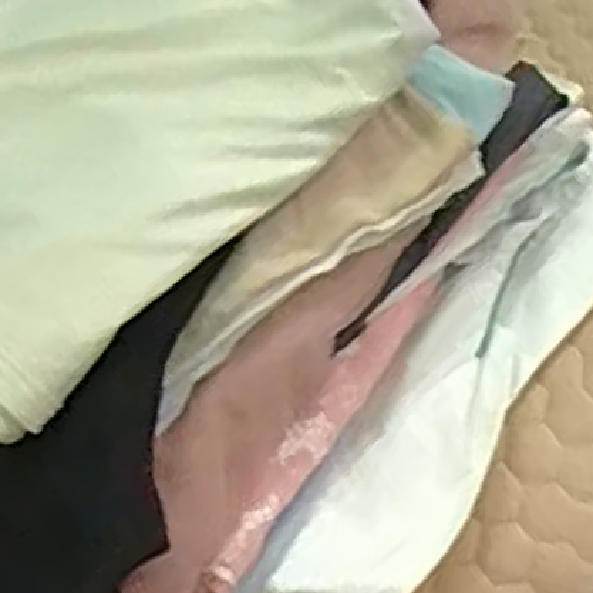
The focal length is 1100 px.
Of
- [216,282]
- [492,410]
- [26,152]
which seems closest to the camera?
[216,282]

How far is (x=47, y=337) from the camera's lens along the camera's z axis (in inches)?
17.09

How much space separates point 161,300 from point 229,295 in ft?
0.116

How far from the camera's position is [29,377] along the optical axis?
16.93 inches

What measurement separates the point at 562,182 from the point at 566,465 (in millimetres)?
174

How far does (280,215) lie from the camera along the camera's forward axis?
1.579 ft

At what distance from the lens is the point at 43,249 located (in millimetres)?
467

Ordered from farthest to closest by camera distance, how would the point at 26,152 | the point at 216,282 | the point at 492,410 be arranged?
the point at 492,410 > the point at 26,152 > the point at 216,282

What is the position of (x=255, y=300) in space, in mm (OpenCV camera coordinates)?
(-18, 2, 476)

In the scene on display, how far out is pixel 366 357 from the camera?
56.2 centimetres

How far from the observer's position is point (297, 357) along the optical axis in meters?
0.497

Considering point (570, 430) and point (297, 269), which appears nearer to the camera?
point (297, 269)

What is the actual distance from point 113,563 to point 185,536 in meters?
0.048

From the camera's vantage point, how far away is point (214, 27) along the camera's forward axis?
21.06 inches

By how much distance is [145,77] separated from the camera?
20.65 inches

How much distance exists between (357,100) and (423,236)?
0.083m

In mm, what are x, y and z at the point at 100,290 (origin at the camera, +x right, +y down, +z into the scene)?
(-79, -2, 440)

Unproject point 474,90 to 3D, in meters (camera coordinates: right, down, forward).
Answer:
(0.090, -0.105, 0.558)

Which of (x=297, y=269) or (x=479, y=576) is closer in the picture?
(x=297, y=269)

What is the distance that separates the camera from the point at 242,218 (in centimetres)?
46.9

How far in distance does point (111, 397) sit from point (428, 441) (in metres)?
0.183

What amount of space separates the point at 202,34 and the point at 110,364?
7.34 inches

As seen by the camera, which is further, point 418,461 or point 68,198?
point 418,461
